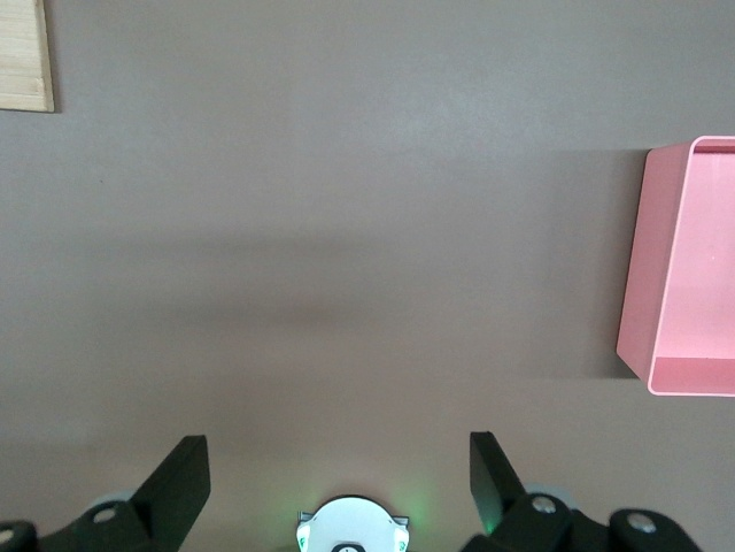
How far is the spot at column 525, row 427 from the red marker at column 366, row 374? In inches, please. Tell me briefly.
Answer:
This photo doesn't show any red marker.
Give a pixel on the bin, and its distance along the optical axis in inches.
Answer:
column 635, row 276, 23.9 inches
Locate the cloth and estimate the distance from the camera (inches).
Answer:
I can't see the cloth here.
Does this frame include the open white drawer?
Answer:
No
